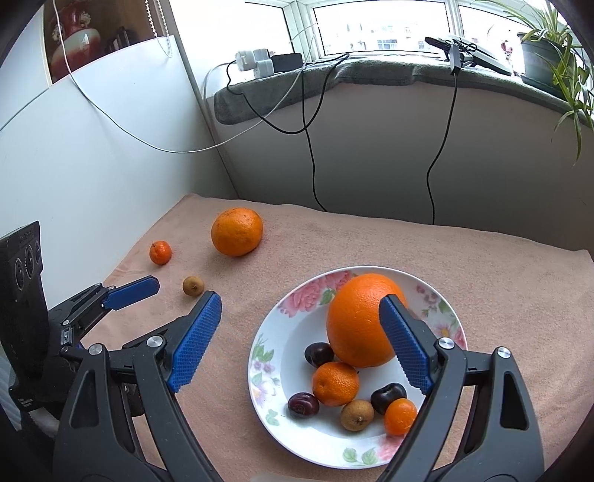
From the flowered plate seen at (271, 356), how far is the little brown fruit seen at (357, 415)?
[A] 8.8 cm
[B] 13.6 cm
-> A
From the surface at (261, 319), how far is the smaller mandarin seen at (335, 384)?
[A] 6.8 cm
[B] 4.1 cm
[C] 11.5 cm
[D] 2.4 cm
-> C
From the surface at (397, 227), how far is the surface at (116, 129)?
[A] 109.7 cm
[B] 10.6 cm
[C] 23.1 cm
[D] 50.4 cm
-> D
